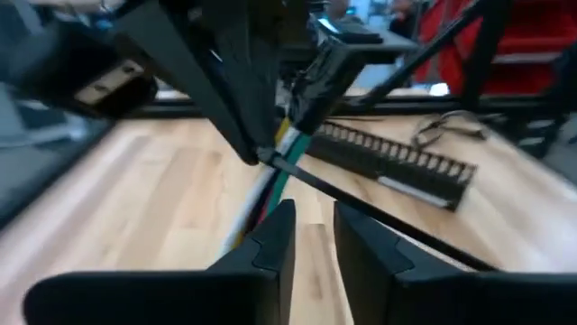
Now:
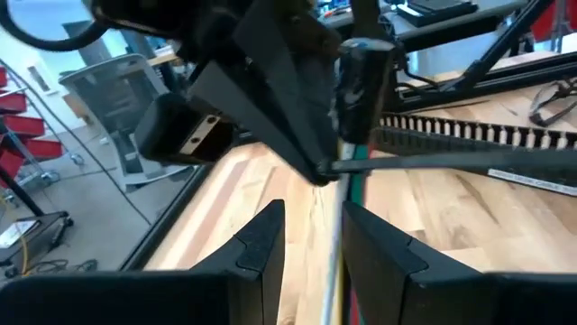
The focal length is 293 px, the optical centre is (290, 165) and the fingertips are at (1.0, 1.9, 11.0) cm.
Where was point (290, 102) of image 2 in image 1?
[239, 73]
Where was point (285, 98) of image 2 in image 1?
[234, 67]
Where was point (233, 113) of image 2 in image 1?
[169, 65]
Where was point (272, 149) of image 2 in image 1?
[209, 119]
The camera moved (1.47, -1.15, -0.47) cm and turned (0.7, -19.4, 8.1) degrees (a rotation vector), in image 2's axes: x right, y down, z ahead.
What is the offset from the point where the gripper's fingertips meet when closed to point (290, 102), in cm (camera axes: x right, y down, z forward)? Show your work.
Match in image 1: (239, 73)
Lens distortion: small
With the camera's turn undone = (239, 73) rotated by (-0.7, 19.4, -8.1) degrees = (327, 79)
Disparity in x = 327 − 290 = 37 px
Pixels from centre = 327 − 290 = 37 px
Depth = (focal length × move right − pixels from centre × move ahead) / disparity = (293 × 1.47 − 37 × (-0.47)) / 37 = (430.71 − (-17.39)) / 37 = 448.1 / 37 = 12.1 cm
Right of the camera = (x − centre x) × depth / focal length = (290 − 290) × 12.1 / 293 = 0.0 cm
Down from the camera = (y − centre y) × depth / focal length = (102 − 165) × 12.1 / 293 = -2.6 cm
From the fingertips = (right, down, depth) − fingertips = (0.0, -2.6, 12.1) − (1.0, 1.9, 11.0) = (-1.0, -4.5, 1.1) cm
Between the fingers? no
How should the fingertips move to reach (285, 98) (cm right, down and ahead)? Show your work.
Match in image 1: (234, 67)
Lens distortion: small
With the camera's turn undone = (234, 67) rotated by (-0.7, 19.4, -8.1) degrees = (321, 74)
Disparity in x = 321 − 285 = 36 px
Pixels from centre = 321 − 290 = 31 px
Depth = (focal length × move right − pixels from centre × move ahead) / disparity = (293 × 1.47 − 31 × (-0.47)) / 36 = (430.71 − (-14.57)) / 36 = 445.28 / 36 = 12.4 cm
Right of the camera = (x − centre x) × depth / focal length = (285 − 290) × 12.4 / 293 = -0.2 cm
Down from the camera = (y − centre y) × depth / focal length = (98 − 165) × 12.4 / 293 = -2.8 cm
From the fingertips = (right, down, depth) − fingertips = (-0.2, -2.8, 12.4) − (1.0, 1.9, 11.0) = (-1.2, -4.7, 1.4) cm
Between the fingers? no
